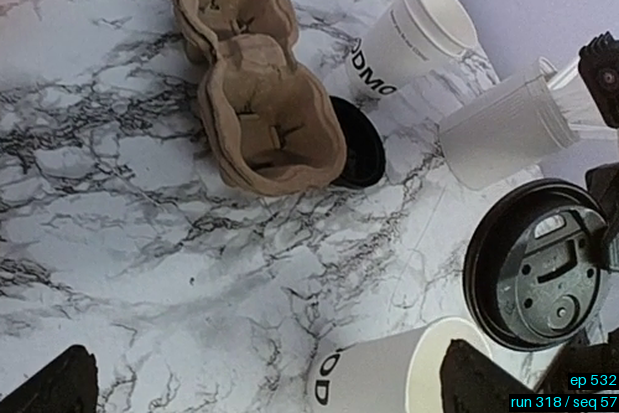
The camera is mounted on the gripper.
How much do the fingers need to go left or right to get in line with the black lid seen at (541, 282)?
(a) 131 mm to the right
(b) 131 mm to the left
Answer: a
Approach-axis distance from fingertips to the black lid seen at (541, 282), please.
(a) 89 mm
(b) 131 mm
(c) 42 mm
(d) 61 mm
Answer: d
